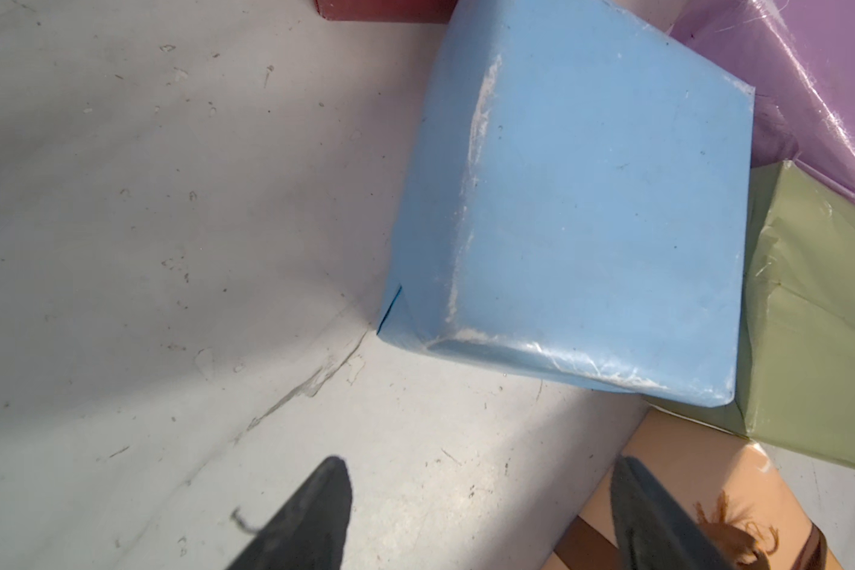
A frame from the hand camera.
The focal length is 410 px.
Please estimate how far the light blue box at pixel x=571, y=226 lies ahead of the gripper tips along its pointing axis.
6.4 cm
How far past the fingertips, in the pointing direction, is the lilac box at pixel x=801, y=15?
16.6 cm
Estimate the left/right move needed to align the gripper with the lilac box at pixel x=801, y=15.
15.5 cm to the right
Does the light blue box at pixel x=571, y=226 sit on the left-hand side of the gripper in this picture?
no
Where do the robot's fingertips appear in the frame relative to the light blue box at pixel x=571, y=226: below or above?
below
